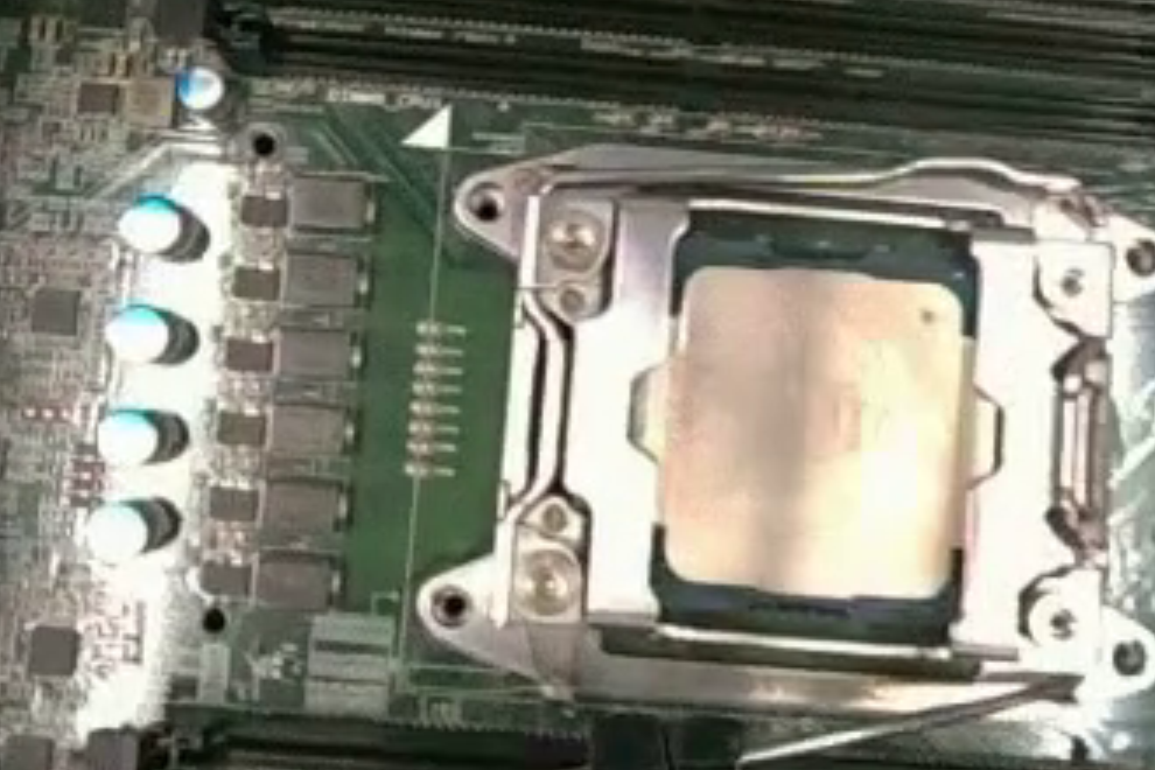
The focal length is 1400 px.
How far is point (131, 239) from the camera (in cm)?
18.6
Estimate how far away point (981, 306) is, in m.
0.190
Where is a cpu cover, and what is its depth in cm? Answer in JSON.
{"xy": [575, 404], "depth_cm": 18.8}
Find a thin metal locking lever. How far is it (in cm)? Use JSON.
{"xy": [950, 715], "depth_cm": 18.8}
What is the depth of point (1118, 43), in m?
0.199
